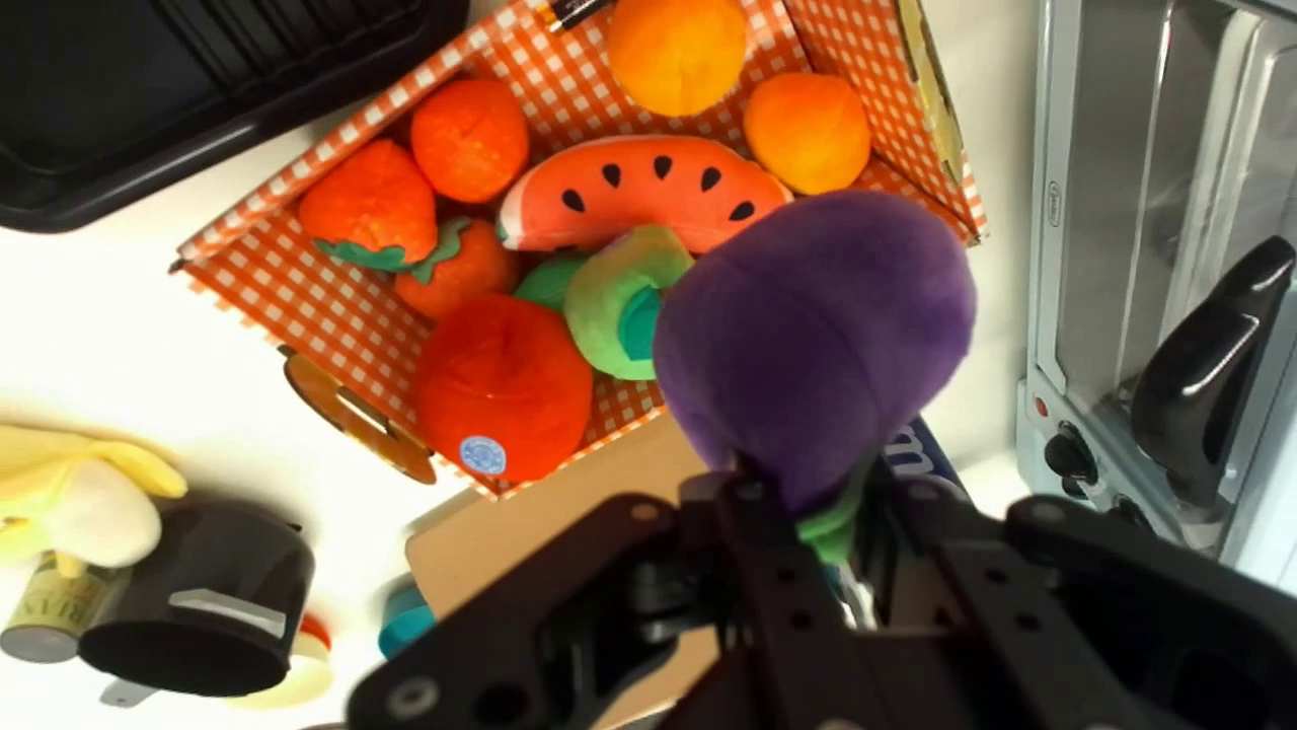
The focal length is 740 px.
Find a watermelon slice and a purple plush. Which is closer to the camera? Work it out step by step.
Watermelon slice: pixel (619, 184), depth ≈ 32.2 cm
Purple plush: pixel (813, 338), depth ≈ 13.0 cm
Compare the depths: 13.0 < 32.2
Closer to the camera: purple plush
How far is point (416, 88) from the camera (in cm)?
23.7
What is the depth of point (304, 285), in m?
0.314
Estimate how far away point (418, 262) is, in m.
0.333
